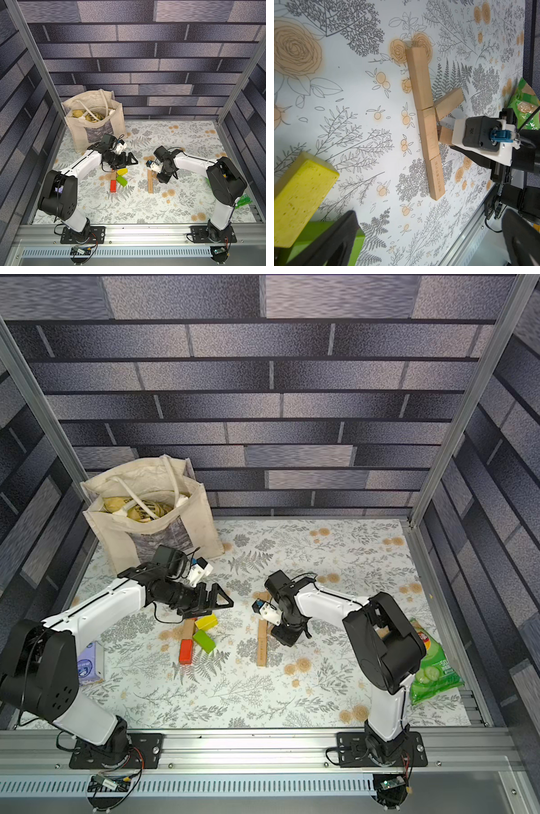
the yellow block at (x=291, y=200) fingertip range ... 10.2 centimeters.
